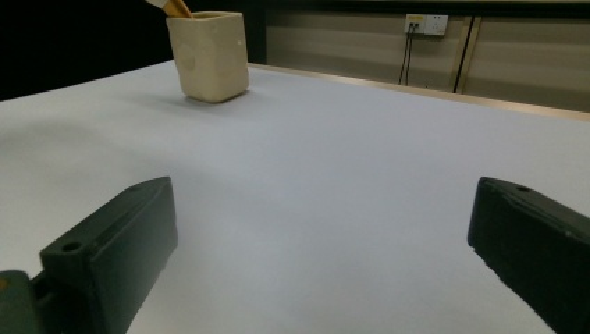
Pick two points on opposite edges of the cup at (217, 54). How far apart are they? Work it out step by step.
Real span ≈ 10.1 cm
Endpoints: (174, 62), (247, 50)
Span in the image = √((247 - 174)² + (62 - 50)²) = 74 px
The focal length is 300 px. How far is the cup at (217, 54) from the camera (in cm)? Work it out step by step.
Distance from the camera = focal length × real span / span in the image = 300 × 10.1 / 74 = 40.9 cm
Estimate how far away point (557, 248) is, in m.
0.065
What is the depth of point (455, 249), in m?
0.186
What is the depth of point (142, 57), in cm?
94.0
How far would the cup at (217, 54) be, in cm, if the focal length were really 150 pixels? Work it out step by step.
Distance from the camera = focal length × real span / span in the image = 150 × 10.1 / 74 = 20.5 cm
